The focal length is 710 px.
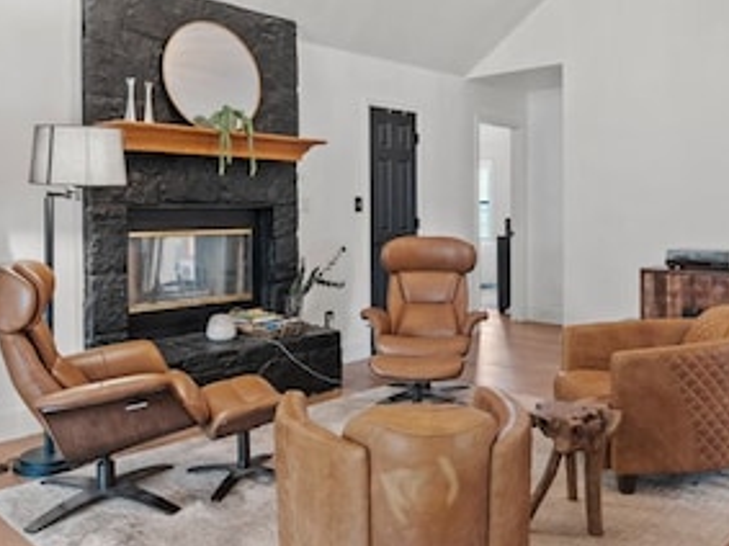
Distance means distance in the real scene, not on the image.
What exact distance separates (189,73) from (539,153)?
4582 mm

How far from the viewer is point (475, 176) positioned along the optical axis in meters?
7.14

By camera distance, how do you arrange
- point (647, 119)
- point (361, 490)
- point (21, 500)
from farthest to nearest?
point (647, 119), point (21, 500), point (361, 490)

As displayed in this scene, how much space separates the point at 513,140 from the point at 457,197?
146 cm

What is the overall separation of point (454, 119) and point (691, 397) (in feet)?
14.2

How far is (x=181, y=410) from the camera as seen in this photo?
2924mm

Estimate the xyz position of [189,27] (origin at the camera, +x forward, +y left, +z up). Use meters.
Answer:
(4.41, 1.12, 1.58)

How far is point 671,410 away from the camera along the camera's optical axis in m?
3.07

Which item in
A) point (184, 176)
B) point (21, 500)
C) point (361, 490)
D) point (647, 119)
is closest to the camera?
point (361, 490)

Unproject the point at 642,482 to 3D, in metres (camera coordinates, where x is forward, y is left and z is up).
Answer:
(3.27, -1.23, -0.91)

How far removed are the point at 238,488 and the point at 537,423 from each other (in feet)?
4.33

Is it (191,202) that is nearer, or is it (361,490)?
(361,490)

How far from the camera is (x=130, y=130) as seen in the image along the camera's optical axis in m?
3.99

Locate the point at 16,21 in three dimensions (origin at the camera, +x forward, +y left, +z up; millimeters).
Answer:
(3754, 1900, 1378)

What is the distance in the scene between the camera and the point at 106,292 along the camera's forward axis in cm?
409

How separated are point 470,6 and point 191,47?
8.33 ft

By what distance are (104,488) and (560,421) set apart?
1.85 metres

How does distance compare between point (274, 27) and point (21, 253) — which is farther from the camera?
point (274, 27)

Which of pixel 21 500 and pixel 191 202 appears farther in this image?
pixel 191 202

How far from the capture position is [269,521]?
113 inches

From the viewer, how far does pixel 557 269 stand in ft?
25.3

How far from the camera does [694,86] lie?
543 centimetres

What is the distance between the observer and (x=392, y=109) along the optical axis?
623 cm
